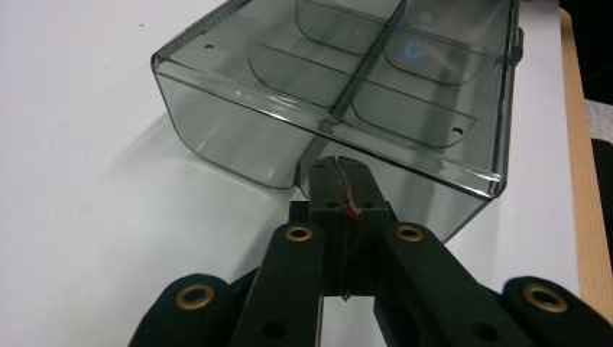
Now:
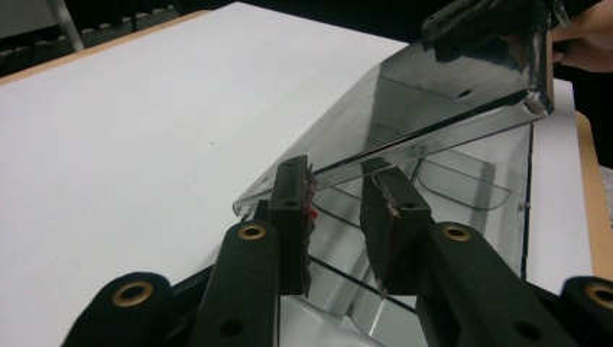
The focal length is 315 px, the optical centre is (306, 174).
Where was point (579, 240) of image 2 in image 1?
[554, 112]
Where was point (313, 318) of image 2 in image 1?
[256, 195]
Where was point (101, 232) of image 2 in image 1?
out of view
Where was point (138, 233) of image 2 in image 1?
[36, 117]
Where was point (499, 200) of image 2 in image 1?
[472, 76]
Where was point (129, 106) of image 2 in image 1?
out of view
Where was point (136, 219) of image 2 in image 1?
[35, 102]
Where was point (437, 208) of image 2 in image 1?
[403, 85]
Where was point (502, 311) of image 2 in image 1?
on the gripper
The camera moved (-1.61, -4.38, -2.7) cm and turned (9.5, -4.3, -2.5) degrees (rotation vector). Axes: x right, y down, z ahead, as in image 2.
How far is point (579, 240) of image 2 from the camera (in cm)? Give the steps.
Match in image 1: (554, 112)
Lens distortion: small
Corrected for the turn = (554, 112) rotated by (-9.5, 4.3, 2.5) degrees = (592, 175)
Parallax in y = 175 − 240 = -65 px
Pixels from centre = 175 − 174 = 1 px
Depth = (focal length × move down − pixels from centre × move ahead) ÷ parallax = (315 × (-4.38) − 1 × (-2.7)) ÷ (-65) = (-1379.7 − (-2.7)) ÷ (-65) = -1377 ÷ (-65) = 21.2 cm
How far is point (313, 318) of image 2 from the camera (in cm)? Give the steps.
Match in image 1: (256, 195)
Lens distortion: small
Corrected for the turn = (256, 195) rotated by (-9.5, 4.3, 2.5) degrees = (277, 246)
Parallax in y = 246 − 318 = -72 px
Pixels from centre = 246 − 174 = 72 px
Depth = (focal length × move down − pixels from centre × move ahead) ÷ parallax = (315 × (-4.38) − 72 × (-2.7)) ÷ (-72) = (-1379.7 − (-194.4)) ÷ (-72) = -1185.3 ÷ (-72) = 16.5 cm
